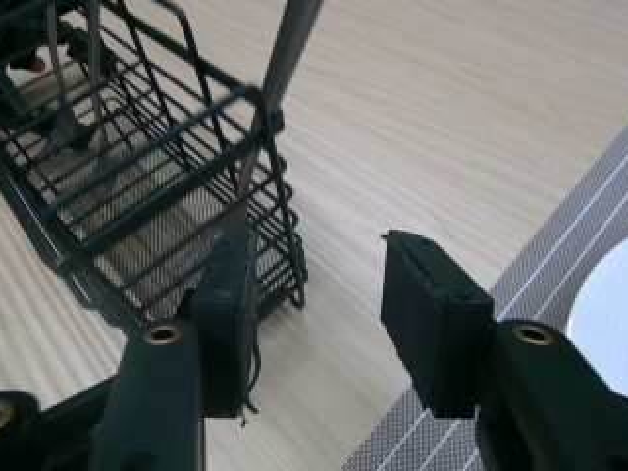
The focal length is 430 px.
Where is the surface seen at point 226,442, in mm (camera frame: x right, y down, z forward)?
(-41, 98, 199)

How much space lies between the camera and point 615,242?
24.7 centimetres

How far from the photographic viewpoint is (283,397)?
8.25 inches

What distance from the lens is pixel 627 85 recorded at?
320 millimetres

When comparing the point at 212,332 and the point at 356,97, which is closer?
the point at 212,332

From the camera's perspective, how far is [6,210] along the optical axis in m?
0.289

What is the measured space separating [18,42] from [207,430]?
312mm

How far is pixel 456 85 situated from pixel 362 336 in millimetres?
215

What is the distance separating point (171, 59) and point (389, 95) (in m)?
0.200

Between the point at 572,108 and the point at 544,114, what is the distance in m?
0.020

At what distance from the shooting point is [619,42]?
34.8cm

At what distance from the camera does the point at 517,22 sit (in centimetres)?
37.3

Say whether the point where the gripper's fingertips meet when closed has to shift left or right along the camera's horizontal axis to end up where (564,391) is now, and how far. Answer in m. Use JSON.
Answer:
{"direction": "right", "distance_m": 0.032}

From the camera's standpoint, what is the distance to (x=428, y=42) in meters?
0.365

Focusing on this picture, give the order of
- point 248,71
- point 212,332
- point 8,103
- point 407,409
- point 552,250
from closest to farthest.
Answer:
1. point 212,332
2. point 407,409
3. point 552,250
4. point 8,103
5. point 248,71

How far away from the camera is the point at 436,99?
32.5 centimetres

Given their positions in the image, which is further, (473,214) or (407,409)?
(473,214)

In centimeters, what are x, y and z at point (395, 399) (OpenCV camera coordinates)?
(3.9, 7.8, 20.7)

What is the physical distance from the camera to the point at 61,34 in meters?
0.328

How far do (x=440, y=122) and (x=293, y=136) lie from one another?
0.345ft

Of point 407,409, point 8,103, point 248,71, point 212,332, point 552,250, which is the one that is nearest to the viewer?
point 212,332

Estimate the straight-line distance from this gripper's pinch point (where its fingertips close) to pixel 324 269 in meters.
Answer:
0.136

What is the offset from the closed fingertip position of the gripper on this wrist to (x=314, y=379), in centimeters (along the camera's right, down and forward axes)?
(-0.1, 6.6, 10.1)

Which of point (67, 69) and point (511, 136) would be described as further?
point (67, 69)

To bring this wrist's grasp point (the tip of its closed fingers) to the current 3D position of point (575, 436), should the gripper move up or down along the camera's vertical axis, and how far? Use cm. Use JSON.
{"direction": "down", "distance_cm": 1.7}

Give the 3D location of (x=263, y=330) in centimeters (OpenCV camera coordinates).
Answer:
(-2.7, 5.1, 22.9)

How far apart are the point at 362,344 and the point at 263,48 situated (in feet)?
0.924
